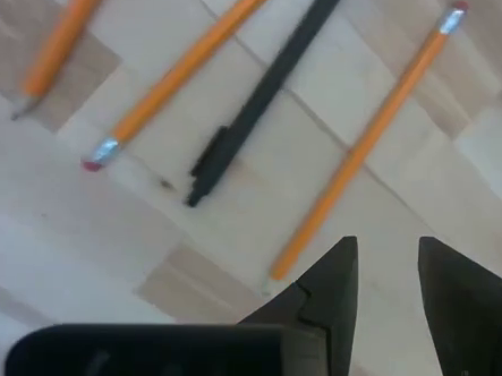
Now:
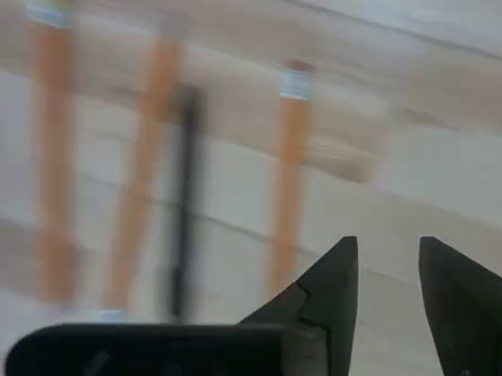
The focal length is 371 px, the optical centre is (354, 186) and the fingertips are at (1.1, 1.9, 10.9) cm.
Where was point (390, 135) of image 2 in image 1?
[489, 110]
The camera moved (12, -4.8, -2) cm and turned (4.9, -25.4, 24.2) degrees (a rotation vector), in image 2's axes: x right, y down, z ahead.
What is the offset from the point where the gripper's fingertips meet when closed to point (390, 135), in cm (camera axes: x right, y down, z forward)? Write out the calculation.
Match in image 1: (489, 110)
Lens distortion: small
With the camera's turn undone = (489, 110) rotated by (-4.9, 25.4, -24.2) degrees = (660, 23)
Disparity in x = 660 - 390 = 270 px
Pixels from centre = 660 - 354 = 306 px
Depth = (focal length * move right - pixels from centre * move ahead) / disparity = (371 * 12 - 306 * (-2)) / 270 = (4452 - (-612)) / 270 = 5064 / 270 = 18.8 cm
Right of the camera = (x - centre x) * depth / focal length = (390 - 354) * 18.8 / 371 = 1.8 cm
Down from the camera = (y - centre y) * depth / focal length = (135 - 186) * 18.8 / 371 = -2.6 cm
Offset = (right, down, depth) - fingertips = (1.8, -2.6, 18.8) - (1.1, 1.9, 10.9) = (0.7, -4.5, 7.9) cm
Between the fingers? no
